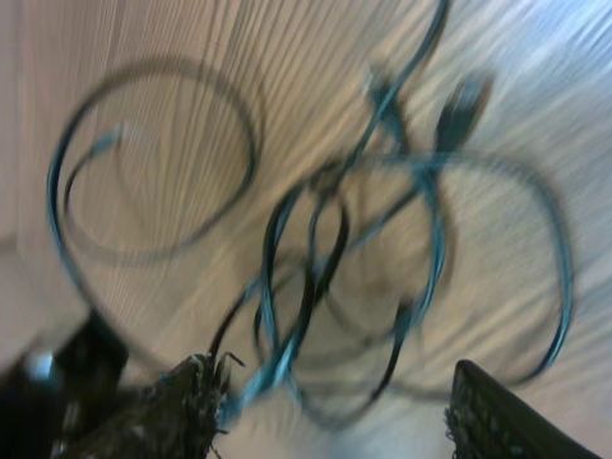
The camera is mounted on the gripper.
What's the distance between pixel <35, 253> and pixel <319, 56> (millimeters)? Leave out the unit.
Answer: 807
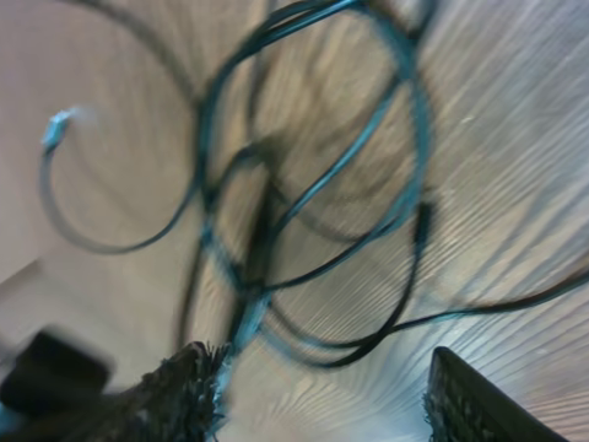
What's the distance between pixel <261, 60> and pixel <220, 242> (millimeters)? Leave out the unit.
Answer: 197
